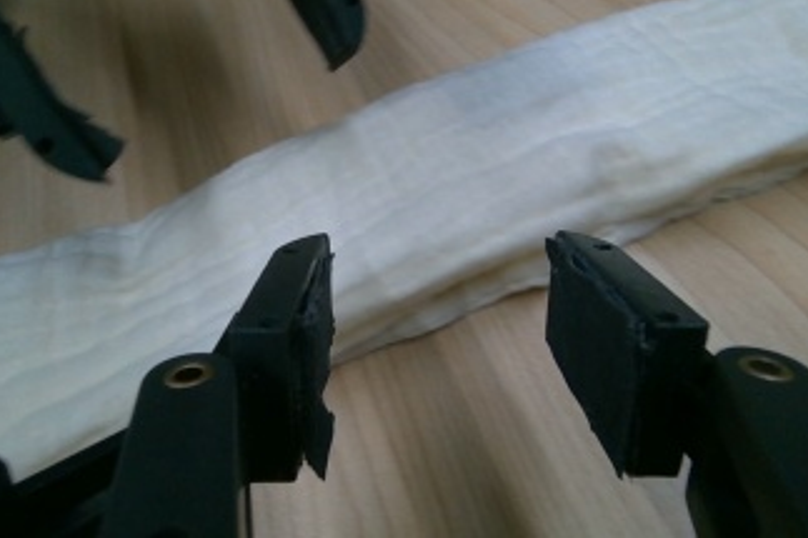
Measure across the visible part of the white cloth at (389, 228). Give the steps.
Physical size ≈ 6.3 cm
Opposite edges: (350, 119), (426, 329)
Size in pixels = sqrt((426 - 350)^2 + (329 - 119)^2) = 223 px
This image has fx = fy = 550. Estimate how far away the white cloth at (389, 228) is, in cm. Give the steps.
Distance = focal length * physical size / size in pixels = 550 * 6.3 / 223 = 15.5 cm
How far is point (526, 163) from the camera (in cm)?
14.1
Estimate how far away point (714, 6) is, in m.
0.169
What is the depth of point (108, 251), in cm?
15.7
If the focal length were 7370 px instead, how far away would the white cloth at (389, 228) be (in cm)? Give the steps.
Distance = focal length * physical size / size in pixels = 7370 * 6.3 / 223 = 208.2 cm
